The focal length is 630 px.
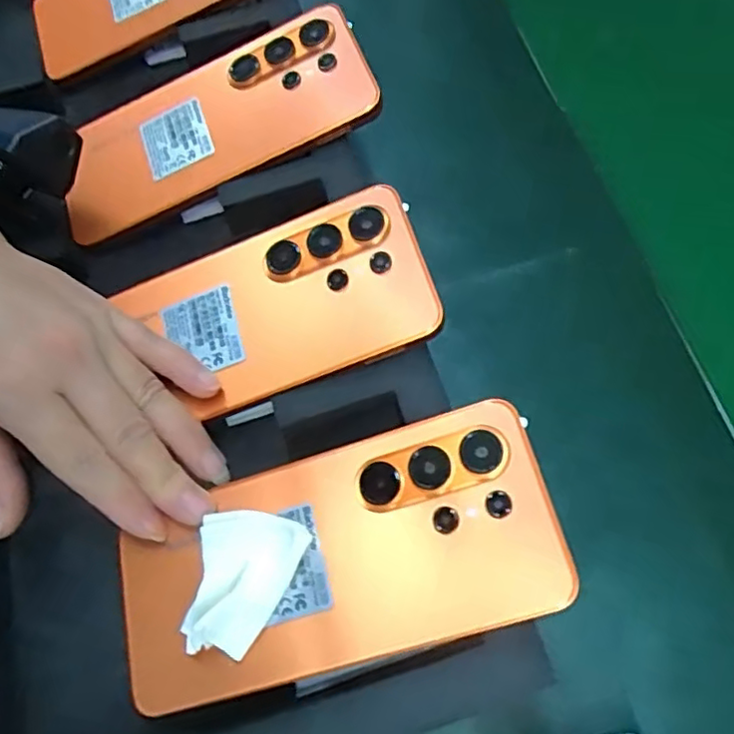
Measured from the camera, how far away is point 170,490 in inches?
9.83

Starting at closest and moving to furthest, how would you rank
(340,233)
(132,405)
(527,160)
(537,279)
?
1. (132,405)
2. (340,233)
3. (537,279)
4. (527,160)

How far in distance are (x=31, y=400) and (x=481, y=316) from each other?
0.240 metres

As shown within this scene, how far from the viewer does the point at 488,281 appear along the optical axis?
0.384 metres

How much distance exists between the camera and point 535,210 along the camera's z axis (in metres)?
0.407

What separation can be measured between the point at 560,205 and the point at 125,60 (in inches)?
11.07

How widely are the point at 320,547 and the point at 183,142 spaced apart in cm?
21.5

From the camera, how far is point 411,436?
243mm

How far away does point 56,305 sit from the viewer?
0.825ft

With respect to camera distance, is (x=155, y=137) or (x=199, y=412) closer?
(x=199, y=412)

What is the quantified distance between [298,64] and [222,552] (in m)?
0.241

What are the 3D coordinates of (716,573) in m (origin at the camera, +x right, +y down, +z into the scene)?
(0.174, 0.103, 0.316)

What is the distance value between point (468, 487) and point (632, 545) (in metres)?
0.142

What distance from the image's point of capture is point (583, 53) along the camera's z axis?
1152 mm

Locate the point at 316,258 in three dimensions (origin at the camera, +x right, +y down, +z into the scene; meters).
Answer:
(-0.022, -0.048, 0.280)

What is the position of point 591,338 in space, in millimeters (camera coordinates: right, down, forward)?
(125, -16, 352)

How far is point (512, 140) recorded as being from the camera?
1.449 ft

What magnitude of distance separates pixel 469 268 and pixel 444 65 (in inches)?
7.15

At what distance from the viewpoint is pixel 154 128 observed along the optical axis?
1.104 ft

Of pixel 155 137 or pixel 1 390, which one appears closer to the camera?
pixel 1 390

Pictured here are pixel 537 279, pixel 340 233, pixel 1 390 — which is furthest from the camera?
pixel 537 279

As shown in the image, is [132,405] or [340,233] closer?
[132,405]

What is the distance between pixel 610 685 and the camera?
1.005 feet
